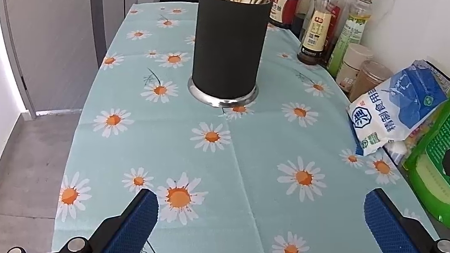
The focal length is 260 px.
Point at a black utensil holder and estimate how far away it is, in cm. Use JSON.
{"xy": [226, 44], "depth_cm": 34.4}
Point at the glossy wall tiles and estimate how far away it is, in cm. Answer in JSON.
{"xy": [420, 16], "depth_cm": 36.9}
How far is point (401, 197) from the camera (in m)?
0.325
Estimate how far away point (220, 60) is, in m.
0.360
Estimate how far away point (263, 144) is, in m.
0.357
